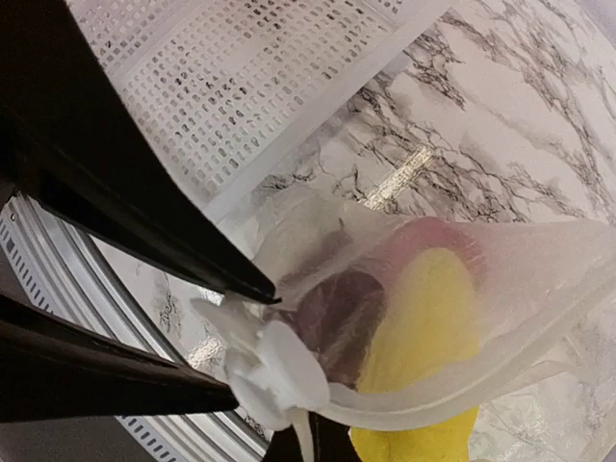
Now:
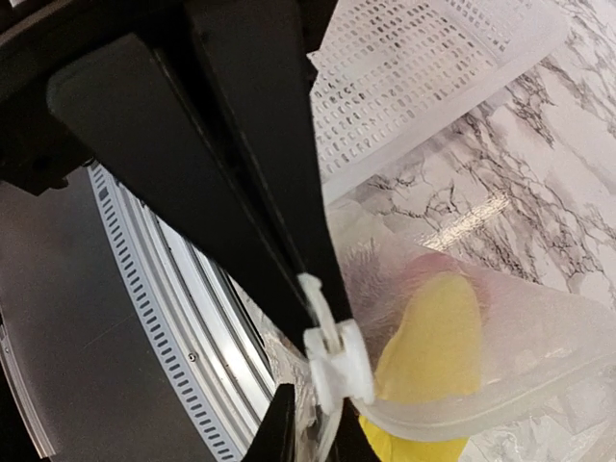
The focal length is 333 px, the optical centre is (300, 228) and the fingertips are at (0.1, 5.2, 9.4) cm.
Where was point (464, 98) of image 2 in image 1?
[357, 72]
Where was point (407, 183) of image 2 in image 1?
[305, 177]
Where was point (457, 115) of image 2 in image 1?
[352, 93]
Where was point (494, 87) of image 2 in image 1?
[390, 54]
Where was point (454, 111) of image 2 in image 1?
[348, 88]
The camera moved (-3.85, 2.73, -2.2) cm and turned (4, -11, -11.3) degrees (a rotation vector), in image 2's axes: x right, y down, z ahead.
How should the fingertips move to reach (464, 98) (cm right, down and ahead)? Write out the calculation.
Match in image 1: (357, 72)
Lens distortion: too large to triangulate
Depth by eye ≈ 21.6 cm
Right of the camera ≈ 12.3 cm
Down from the camera ≈ -9.8 cm
Offset = (right, down, depth) − fingertips = (12.3, -9.8, 21.6) − (0.1, 5.2, 9.4) = (12.2, -15.0, 12.2) cm
Is that point where the fingertips would close? no
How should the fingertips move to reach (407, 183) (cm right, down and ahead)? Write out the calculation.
Match in image 1: (305, 177)
Lens distortion: too large to triangulate
Depth by eye ≈ 32.1 cm
Right of the camera ≈ 10.8 cm
Down from the camera ≈ -4.6 cm
Offset = (right, down, depth) − fingertips = (10.8, -4.6, 32.1) − (0.1, 5.2, 9.4) = (10.7, -9.8, 22.7) cm
Is that point where the fingertips would close? no
